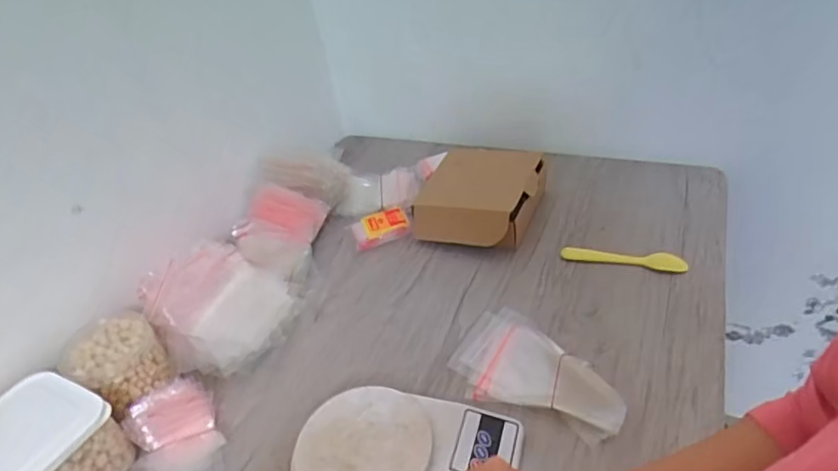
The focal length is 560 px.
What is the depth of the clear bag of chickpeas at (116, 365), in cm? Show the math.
Edges: (68, 378), (145, 317)
Actual span ~ 11.1 cm
Apparent span = sqrt((145 - 68)**2 + (378 - 317)**2) = 98 px
Distance = focal length * actual span / apparent span = 560 * 11.1 / 98 = 63.4 cm
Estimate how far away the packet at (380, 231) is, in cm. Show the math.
Edges: (354, 237), (408, 217)
Actual span ~ 8.6 cm
Apparent span = sqrt((408 - 354)**2 + (237 - 217)**2) = 58 px
Distance = focal length * actual span / apparent span = 560 * 8.6 / 58 = 83.0 cm
